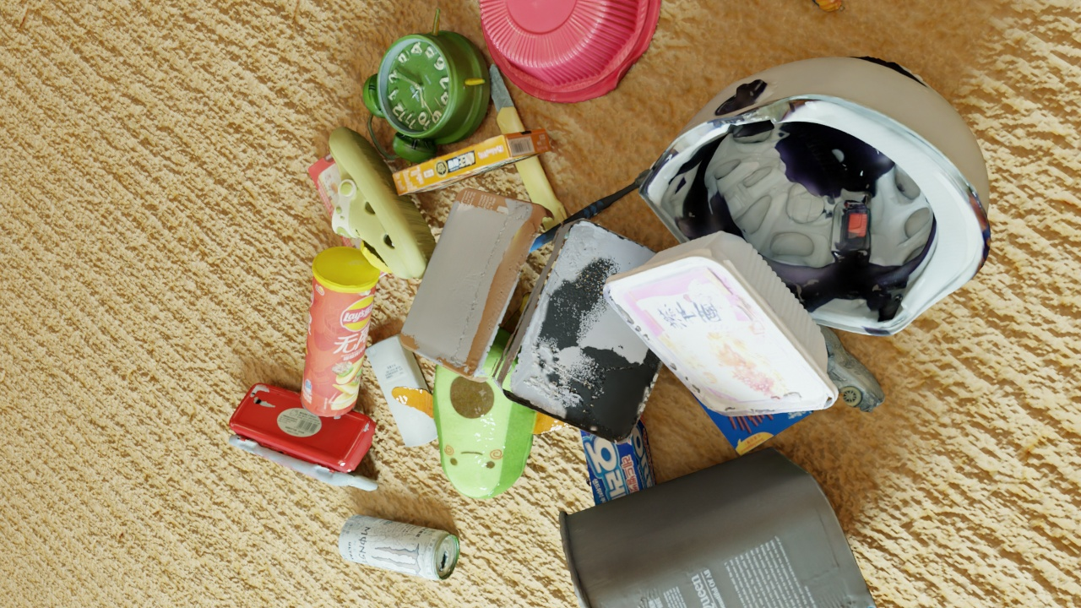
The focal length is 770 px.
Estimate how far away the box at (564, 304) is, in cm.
73.0
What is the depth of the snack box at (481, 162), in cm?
78.7
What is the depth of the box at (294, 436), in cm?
99.9
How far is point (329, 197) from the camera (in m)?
0.888
